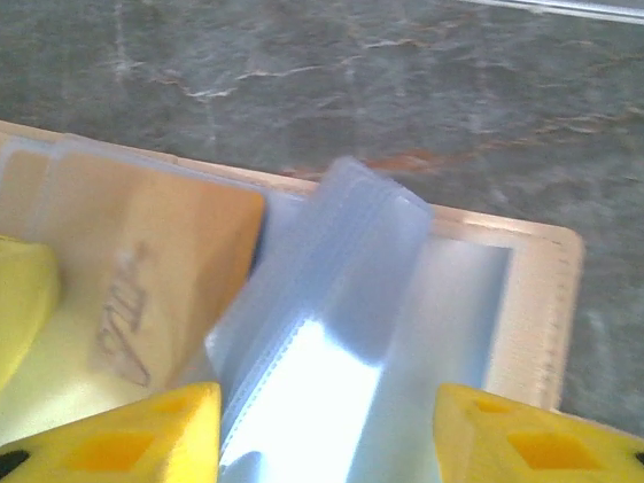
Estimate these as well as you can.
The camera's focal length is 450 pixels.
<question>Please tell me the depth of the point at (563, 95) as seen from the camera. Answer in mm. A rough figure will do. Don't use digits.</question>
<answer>one hundred nine millimetres</answer>
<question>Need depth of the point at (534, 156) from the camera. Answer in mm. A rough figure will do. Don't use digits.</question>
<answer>one hundred eight millimetres</answer>
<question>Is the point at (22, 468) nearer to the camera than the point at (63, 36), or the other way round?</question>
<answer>the point at (22, 468)</answer>
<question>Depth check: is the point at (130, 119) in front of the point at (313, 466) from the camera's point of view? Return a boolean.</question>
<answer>false</answer>
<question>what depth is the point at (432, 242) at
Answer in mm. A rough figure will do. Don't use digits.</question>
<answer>one hundred nine millimetres</answer>
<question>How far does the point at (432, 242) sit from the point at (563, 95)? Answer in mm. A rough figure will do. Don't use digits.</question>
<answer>forty-nine millimetres</answer>
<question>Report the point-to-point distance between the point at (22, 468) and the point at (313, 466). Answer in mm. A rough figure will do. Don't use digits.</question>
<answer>fifty-eight millimetres</answer>
